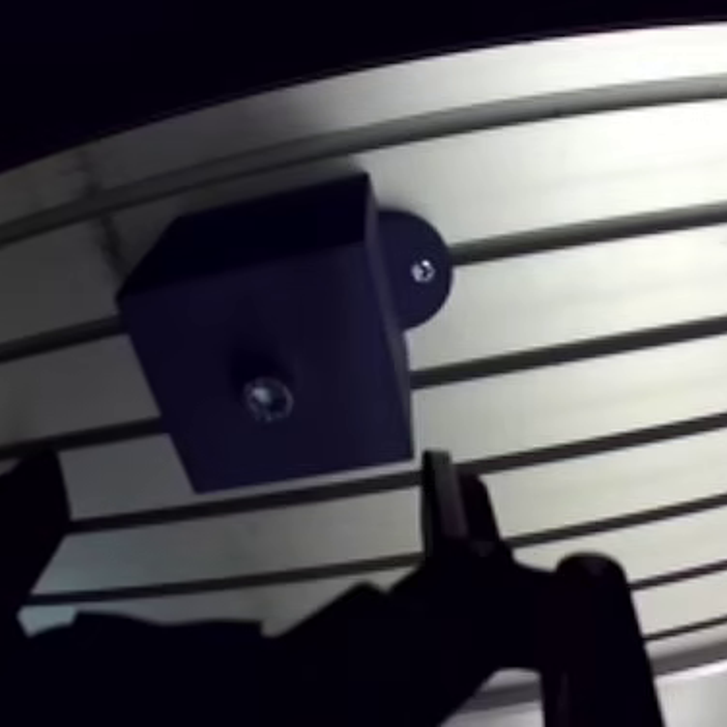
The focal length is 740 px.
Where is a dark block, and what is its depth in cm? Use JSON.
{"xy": [263, 329], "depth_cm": 20.9}
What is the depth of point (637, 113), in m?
0.24
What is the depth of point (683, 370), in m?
0.30
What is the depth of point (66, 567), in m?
0.36
